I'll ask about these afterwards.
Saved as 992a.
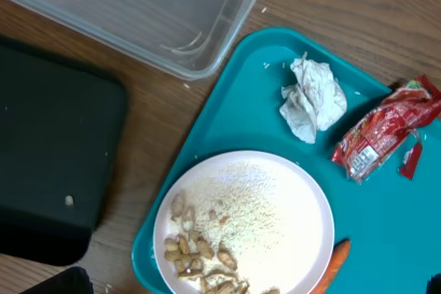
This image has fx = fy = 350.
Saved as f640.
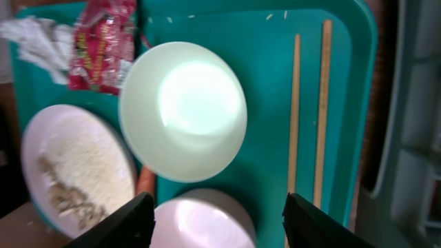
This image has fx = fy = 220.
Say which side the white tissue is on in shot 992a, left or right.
Right
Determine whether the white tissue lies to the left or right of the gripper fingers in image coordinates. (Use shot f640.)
Left
